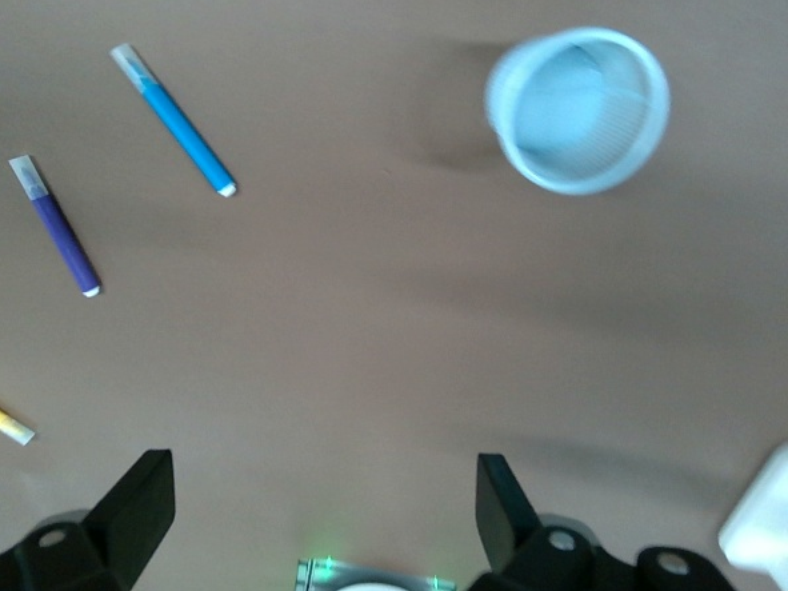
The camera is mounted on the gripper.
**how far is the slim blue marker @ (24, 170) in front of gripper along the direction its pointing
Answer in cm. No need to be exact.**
29 centimeters from the fingertips.

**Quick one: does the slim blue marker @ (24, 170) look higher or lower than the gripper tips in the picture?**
In the picture, the slim blue marker @ (24, 170) appears higher than the gripper tips.

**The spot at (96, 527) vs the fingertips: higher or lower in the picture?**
In the picture, the spot at (96, 527) appears lower than the fingertips.

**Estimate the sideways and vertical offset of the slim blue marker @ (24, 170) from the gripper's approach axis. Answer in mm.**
Move 273 millimeters left and 119 millimeters up.

